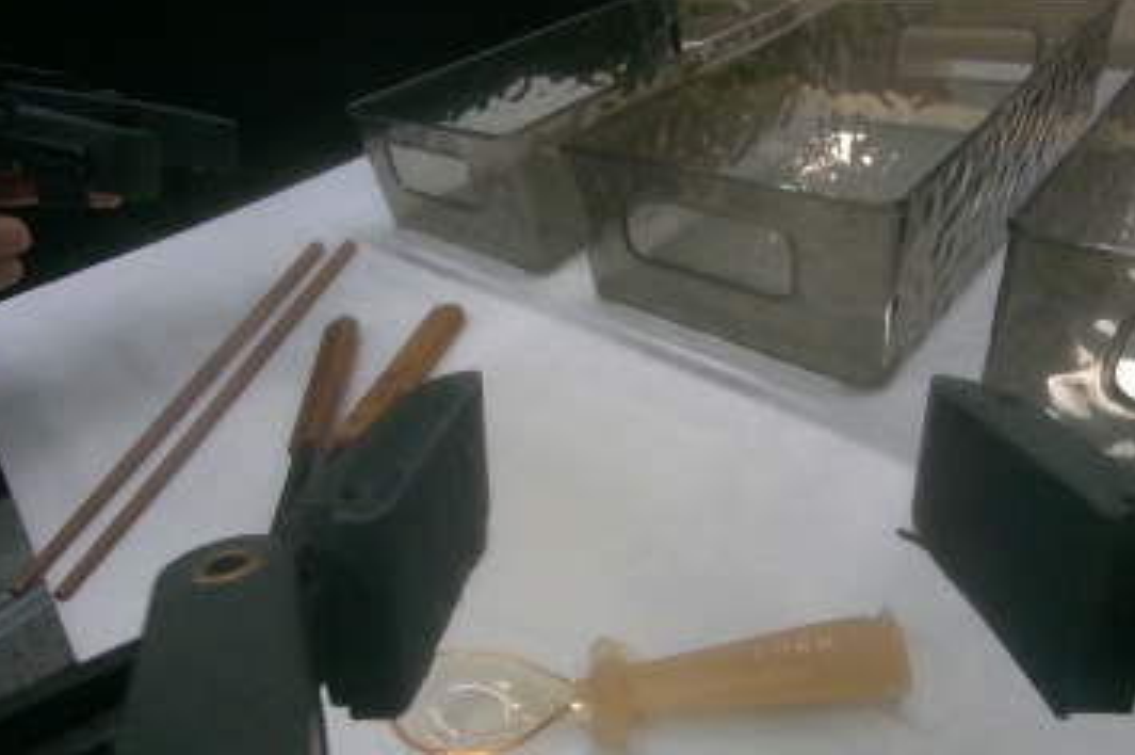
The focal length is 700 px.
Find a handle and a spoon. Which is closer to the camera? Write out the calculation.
Handle: pixel (826, 663), depth ≈ 16.7 cm
Spoon: pixel (490, 699), depth ≈ 18.9 cm
Depths: 16.7 < 18.9
Answer: handle
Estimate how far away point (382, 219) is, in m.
0.457
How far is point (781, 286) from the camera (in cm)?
26.0
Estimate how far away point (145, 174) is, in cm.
25.4
